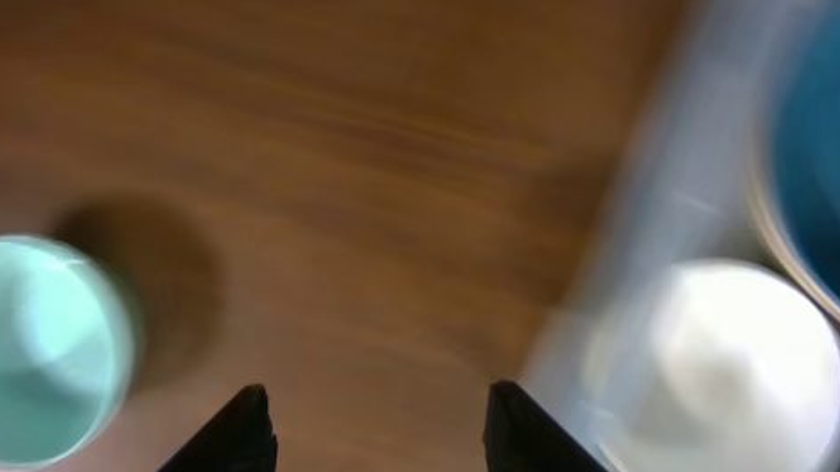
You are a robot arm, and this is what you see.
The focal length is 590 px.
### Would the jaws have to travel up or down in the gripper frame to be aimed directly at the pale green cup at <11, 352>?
down

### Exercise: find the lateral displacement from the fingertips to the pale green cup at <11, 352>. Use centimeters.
22.0cm to the left

